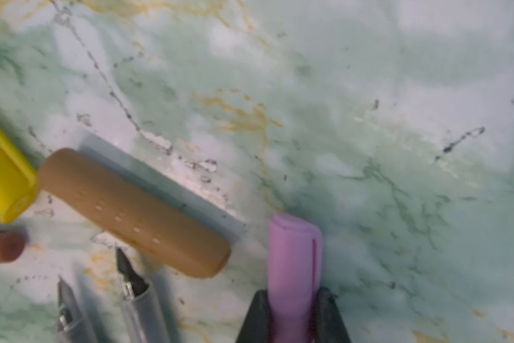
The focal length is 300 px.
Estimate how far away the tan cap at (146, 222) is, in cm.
8.4
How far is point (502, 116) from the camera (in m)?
0.082
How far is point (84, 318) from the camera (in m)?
0.101
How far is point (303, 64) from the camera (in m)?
0.084
